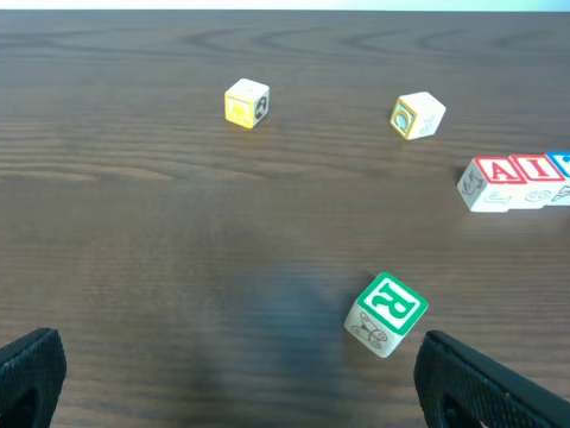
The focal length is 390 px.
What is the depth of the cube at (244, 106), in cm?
35.5
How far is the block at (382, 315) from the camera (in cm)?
22.2
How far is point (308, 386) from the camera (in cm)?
20.8
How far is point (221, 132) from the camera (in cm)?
35.4
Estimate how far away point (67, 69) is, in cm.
42.7
